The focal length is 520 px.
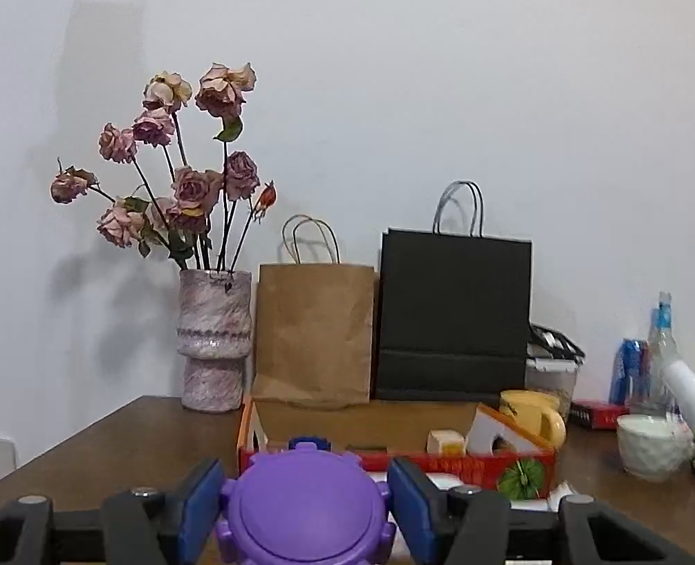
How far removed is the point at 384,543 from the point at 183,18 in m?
1.105

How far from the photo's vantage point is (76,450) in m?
0.567

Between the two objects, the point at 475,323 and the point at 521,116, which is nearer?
the point at 475,323

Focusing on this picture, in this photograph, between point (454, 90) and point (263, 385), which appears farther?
point (454, 90)

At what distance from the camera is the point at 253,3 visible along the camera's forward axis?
0.956 meters

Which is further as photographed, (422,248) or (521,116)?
(521,116)

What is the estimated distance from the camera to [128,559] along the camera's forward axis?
0.222ft

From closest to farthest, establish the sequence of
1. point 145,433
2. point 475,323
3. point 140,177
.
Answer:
point 145,433 < point 475,323 < point 140,177

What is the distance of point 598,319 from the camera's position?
37.37 inches

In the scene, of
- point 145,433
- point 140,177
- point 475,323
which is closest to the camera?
point 145,433

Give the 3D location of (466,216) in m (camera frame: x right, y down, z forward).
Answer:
(0.223, -0.127, 0.949)

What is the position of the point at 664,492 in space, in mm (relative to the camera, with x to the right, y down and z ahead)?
(417, 254, 533)

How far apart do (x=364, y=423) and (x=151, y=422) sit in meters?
0.329

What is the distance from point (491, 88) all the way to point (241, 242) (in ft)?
1.890

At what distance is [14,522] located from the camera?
0.075m

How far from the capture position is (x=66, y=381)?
0.947m

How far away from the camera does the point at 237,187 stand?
764 mm

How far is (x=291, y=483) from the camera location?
0.130 m

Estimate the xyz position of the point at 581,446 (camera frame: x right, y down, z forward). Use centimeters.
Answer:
(38.3, 25.3, 74.5)

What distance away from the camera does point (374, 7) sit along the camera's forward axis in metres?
0.956

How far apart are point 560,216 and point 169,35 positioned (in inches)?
34.32

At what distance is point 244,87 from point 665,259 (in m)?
0.885

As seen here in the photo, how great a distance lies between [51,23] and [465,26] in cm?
92.1
